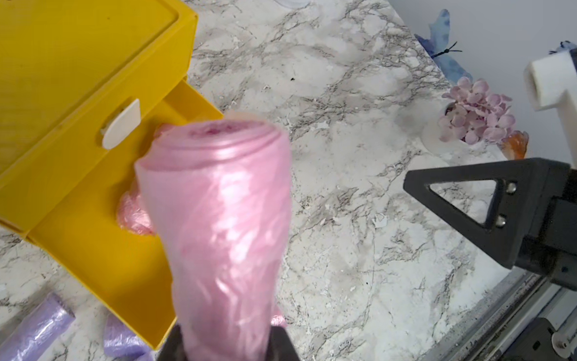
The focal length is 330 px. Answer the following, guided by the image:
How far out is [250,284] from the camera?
0.07m

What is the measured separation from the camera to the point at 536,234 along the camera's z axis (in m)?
0.22

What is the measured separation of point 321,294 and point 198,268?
393 mm

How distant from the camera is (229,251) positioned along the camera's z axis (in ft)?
0.22

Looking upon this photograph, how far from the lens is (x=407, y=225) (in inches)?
20.48

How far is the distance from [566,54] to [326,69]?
35.1 centimetres

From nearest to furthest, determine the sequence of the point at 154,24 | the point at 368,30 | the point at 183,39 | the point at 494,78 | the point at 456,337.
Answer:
the point at 154,24
the point at 183,39
the point at 456,337
the point at 368,30
the point at 494,78

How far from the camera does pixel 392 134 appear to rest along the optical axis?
563 mm

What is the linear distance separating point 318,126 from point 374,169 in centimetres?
10.1

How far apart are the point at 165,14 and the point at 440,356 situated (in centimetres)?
49.1

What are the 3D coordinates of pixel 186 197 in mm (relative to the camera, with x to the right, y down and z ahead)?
(-21, 3, 64)

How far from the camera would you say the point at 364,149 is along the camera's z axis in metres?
0.53

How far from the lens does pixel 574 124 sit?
0.780 ft

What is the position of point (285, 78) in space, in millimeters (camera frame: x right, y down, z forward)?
(-7, -151, 519)

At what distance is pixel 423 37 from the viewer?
721mm

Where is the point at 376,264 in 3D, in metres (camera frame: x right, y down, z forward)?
(0.111, 0.103, 0.482)

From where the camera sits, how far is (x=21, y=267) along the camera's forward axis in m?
0.31

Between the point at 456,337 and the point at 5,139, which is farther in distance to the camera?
the point at 456,337

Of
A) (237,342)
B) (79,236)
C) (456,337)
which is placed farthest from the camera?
(456,337)

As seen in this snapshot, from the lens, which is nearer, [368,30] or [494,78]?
[368,30]

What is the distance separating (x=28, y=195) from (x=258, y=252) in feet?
0.60

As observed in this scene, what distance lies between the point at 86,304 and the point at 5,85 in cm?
25.3

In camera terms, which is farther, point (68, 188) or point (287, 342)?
point (68, 188)
